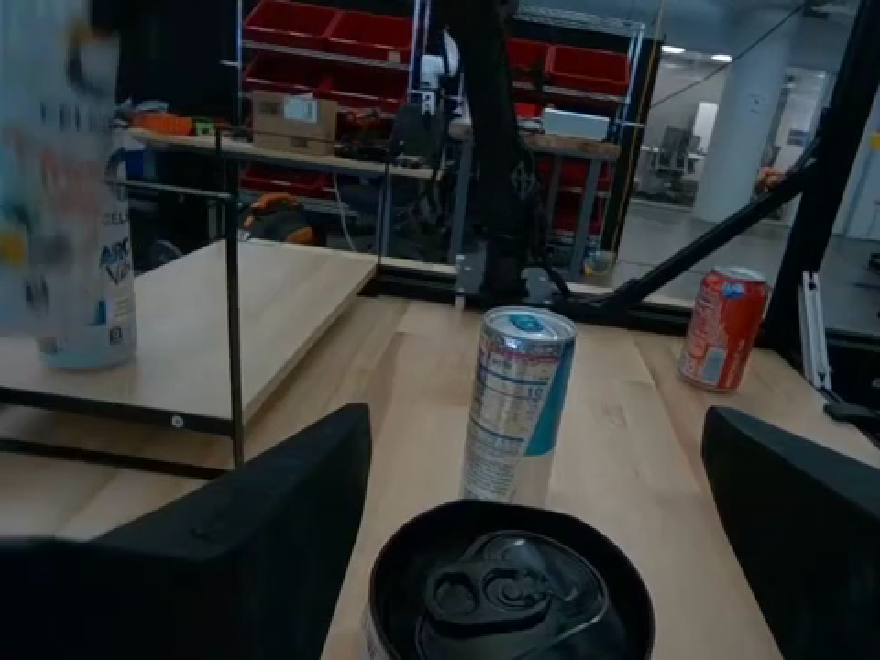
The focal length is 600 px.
TCP to the blue-and-silver can near (x=528, y=336) along tool axis ... 191 mm.
L/R offset to the black can near (x=501, y=583) ... Left: 10 mm.
the black can near (x=501, y=583) distance from viewpoint ... 116 mm.
